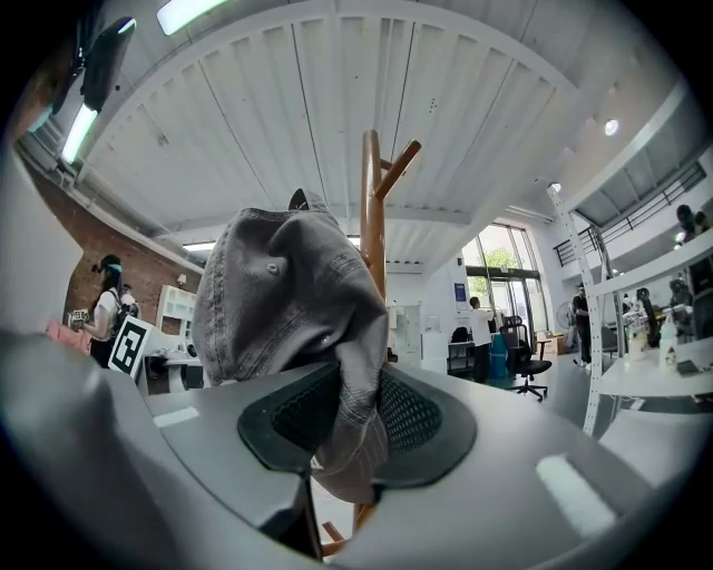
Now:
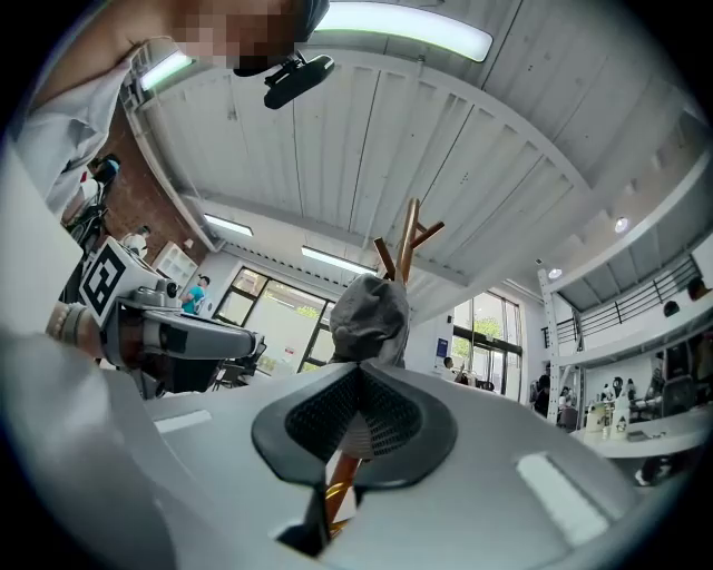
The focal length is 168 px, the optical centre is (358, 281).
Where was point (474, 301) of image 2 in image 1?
[480, 236]
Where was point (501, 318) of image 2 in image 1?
[511, 246]
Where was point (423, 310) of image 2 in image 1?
[431, 259]
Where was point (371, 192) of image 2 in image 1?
[334, 154]
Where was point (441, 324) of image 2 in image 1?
[453, 268]
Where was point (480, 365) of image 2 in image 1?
[502, 299]
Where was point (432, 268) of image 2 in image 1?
[428, 215]
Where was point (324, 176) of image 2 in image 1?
[279, 157]
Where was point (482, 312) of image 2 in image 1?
[491, 244]
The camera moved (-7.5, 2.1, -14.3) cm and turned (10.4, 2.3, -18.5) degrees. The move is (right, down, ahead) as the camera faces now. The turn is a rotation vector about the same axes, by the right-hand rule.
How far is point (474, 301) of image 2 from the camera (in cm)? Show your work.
In image 1: (480, 236)
Lens distortion: too large to triangulate
Depth ≈ 480.8 cm
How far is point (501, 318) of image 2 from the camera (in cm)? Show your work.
In image 1: (511, 246)
Lens distortion: too large to triangulate
Depth ≈ 475.0 cm
